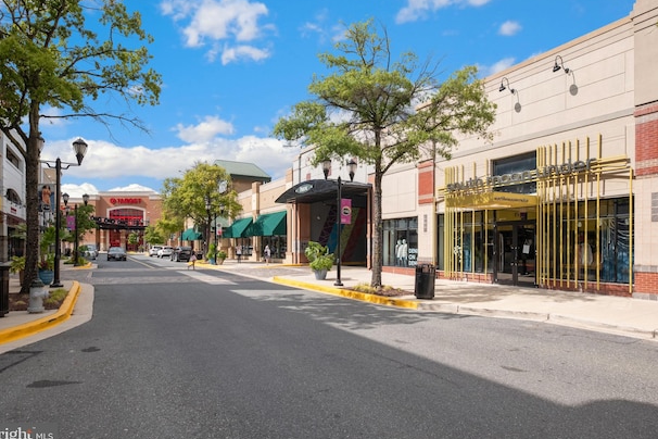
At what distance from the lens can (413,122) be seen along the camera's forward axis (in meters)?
14.9

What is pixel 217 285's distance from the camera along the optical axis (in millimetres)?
19893

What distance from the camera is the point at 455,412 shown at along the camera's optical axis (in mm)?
4673

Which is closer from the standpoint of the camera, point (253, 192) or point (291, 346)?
point (291, 346)

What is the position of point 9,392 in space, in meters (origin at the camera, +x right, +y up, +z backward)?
(-3.51, -1.90, -5.22)

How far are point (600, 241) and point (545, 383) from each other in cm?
1123

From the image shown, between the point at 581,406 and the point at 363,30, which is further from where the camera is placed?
the point at 363,30

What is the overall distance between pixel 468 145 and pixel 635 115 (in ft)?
22.7

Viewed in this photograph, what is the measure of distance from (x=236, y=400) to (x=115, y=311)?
8.27 metres

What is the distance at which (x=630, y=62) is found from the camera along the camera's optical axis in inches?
564

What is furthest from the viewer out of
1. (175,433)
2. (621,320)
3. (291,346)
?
(621,320)

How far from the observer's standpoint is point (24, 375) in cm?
593

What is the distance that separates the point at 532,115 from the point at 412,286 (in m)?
7.68

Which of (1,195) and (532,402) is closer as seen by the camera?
(532,402)

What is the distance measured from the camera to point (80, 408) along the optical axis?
474 centimetres

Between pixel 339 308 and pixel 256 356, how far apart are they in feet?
19.7

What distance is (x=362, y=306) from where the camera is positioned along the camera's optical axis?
13.2 meters

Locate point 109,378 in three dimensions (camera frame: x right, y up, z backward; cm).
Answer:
(-268, -194, -580)

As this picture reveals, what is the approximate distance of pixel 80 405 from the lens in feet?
15.8

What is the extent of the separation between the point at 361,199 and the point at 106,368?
29100mm

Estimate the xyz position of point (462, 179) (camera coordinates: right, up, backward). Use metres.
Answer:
(5.68, 1.69, -20.16)

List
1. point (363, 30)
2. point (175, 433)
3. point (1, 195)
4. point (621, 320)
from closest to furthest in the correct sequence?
point (175, 433) → point (621, 320) → point (363, 30) → point (1, 195)

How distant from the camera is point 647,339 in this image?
8747 millimetres
